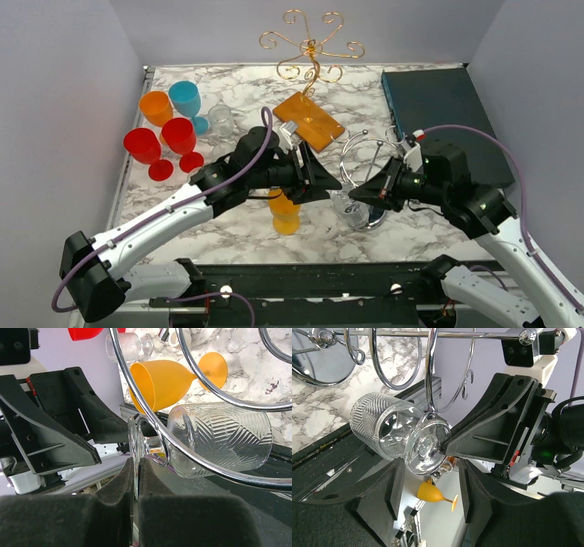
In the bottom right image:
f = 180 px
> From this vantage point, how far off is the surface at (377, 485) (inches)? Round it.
3 inches
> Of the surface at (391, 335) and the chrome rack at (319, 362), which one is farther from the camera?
the chrome rack at (319, 362)
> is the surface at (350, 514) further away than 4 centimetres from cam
yep
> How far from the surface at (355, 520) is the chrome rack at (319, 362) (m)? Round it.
0.30 metres
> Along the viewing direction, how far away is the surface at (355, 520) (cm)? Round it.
6 centimetres
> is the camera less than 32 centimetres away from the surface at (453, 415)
nope
